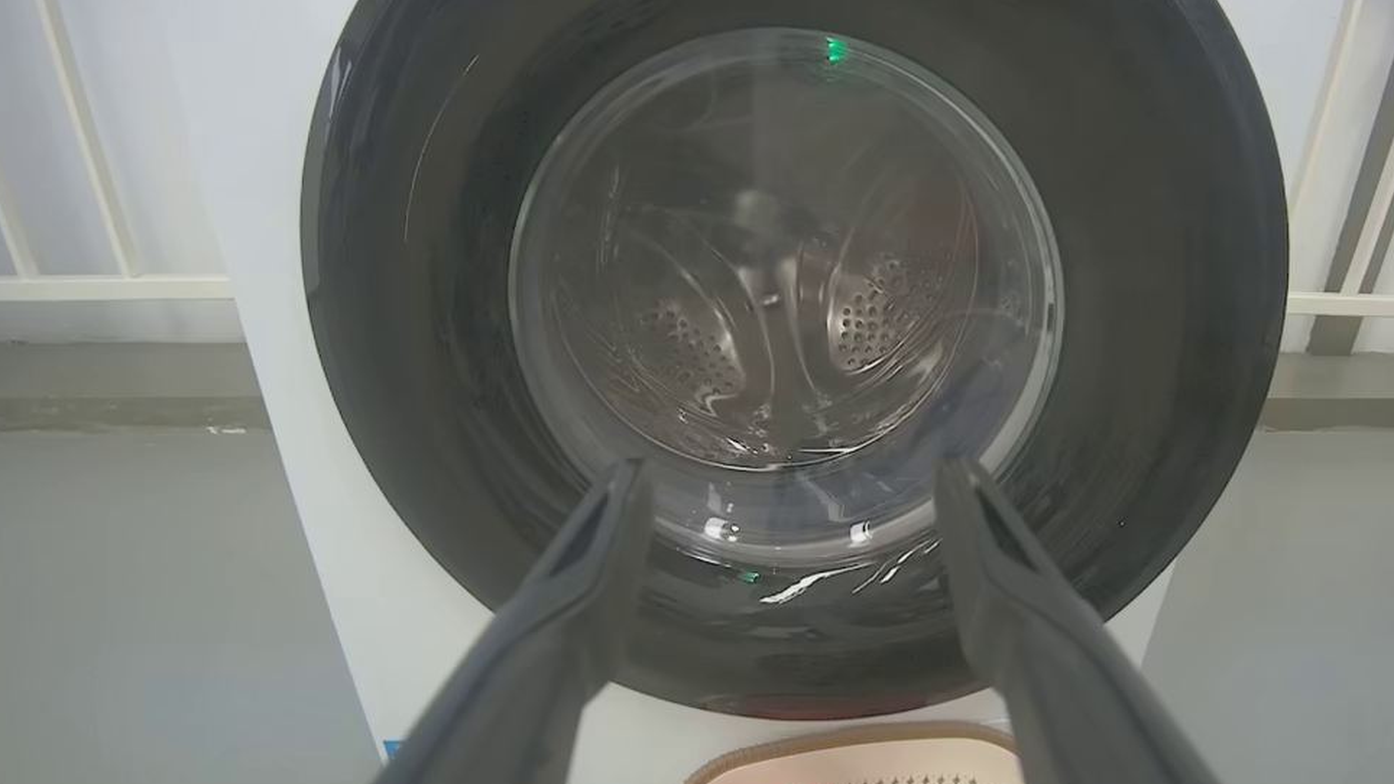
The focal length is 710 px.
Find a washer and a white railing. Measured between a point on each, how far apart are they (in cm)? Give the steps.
Washer: at (738, 162), depth ≈ 40.0 cm
White railing: at (127, 285), depth ≈ 124.4 cm
Difference in the image plane ≈ 119.7 cm
Depth difference = 124.4 - 40.0 = 84.4 cm
Total distance = sqrt(difference in the image plane^2 + depth difference^2) = sqrt(119.7^2 + 84.4^2) = 146.5 cm
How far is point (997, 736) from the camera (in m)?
0.549
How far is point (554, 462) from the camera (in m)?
0.437
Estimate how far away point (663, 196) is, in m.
0.409
